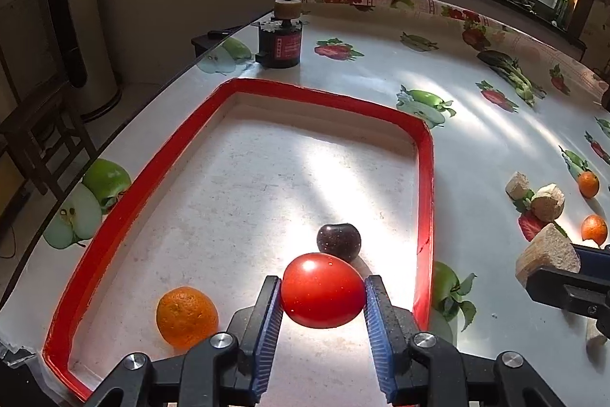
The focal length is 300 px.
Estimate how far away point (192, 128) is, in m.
0.240
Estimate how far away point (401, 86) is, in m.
0.364
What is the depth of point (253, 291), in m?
0.178
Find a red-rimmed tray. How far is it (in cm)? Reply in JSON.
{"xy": [426, 189], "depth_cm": 22.0}
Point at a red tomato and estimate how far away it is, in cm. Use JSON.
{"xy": [323, 290], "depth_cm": 10.6}
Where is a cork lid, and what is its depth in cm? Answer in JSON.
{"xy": [288, 9], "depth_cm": 30.5}
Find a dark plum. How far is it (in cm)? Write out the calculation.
Pixel: (338, 240)
Endpoints: (318, 231), (360, 247)
Size in pixels = √((360 - 318)² + (247 - 231)²) = 45 px
Real size ≈ 2.9 cm
Distance from the camera = focal length · real size / size in pixels = 300 · 2.9 / 45 = 19.3 cm
